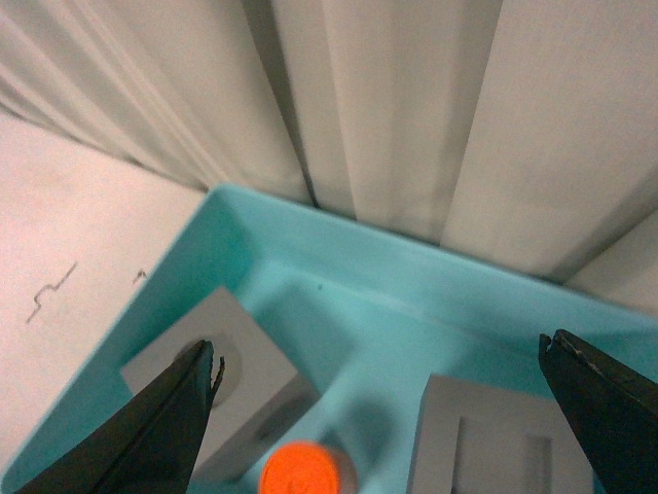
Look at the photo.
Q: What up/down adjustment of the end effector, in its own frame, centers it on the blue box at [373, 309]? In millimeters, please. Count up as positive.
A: -150
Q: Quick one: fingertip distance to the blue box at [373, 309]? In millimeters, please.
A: 256
